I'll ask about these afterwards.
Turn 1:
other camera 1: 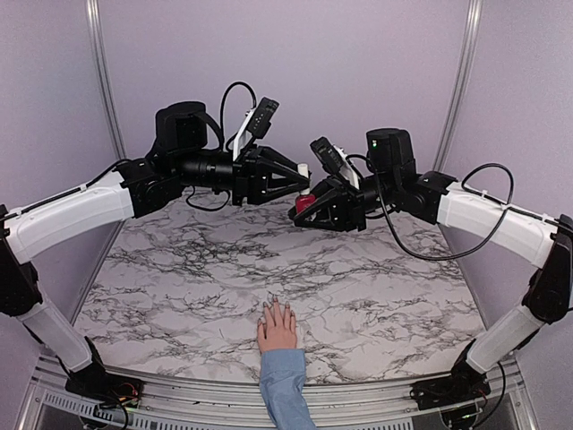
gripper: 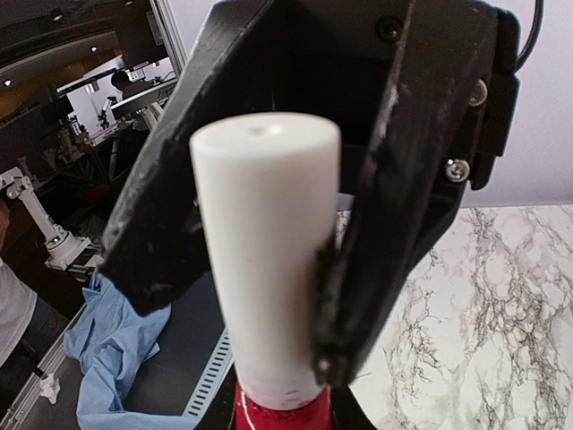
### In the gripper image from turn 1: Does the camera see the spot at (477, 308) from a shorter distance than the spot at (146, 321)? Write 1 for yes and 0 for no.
1

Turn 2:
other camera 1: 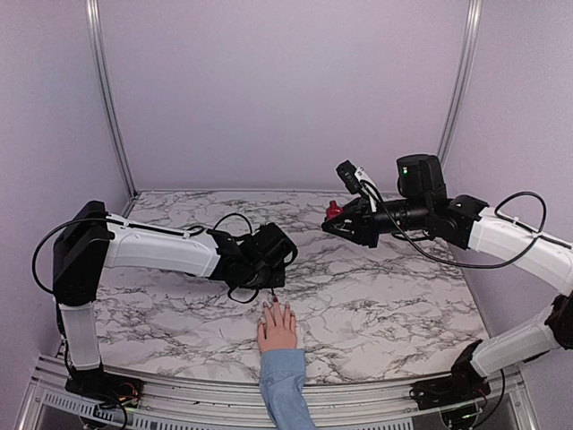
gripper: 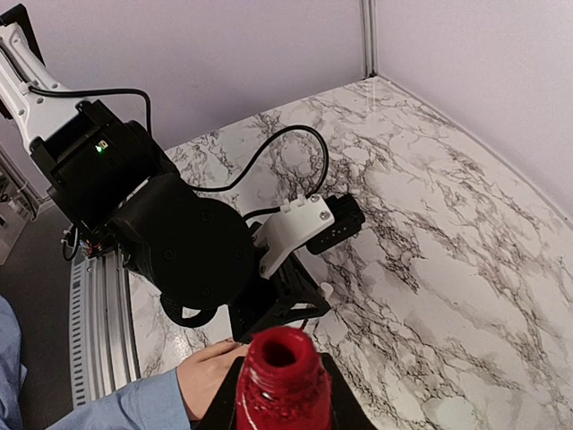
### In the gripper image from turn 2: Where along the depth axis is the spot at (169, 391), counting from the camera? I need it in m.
About 0.300m

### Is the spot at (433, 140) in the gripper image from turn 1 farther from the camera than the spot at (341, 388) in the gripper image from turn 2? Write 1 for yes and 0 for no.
0

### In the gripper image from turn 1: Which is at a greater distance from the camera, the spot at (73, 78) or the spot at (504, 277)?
The spot at (73, 78)

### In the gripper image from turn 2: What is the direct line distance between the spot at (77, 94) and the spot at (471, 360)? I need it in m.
About 0.481m

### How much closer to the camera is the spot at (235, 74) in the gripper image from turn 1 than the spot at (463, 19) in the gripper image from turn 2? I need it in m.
0.388m

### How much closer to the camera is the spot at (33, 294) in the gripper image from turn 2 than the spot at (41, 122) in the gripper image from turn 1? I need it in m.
1.986m

